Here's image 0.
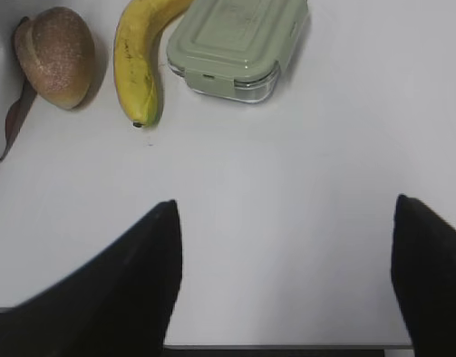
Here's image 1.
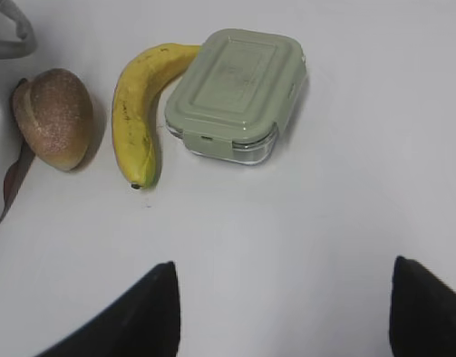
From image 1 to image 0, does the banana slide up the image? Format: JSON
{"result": "yes"}
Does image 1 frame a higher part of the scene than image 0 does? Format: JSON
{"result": "yes"}
